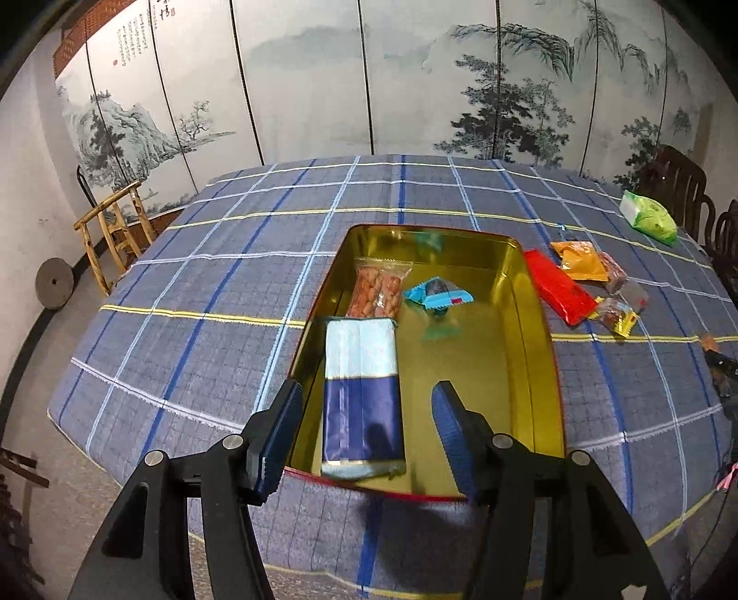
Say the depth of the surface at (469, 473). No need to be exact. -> 6 cm
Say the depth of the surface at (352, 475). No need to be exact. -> 16 cm
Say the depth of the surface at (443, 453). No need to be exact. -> 18 cm
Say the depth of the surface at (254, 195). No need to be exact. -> 49 cm
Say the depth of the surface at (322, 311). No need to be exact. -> 22 cm
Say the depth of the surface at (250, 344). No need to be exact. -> 25 cm
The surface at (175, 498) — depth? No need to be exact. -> 5 cm
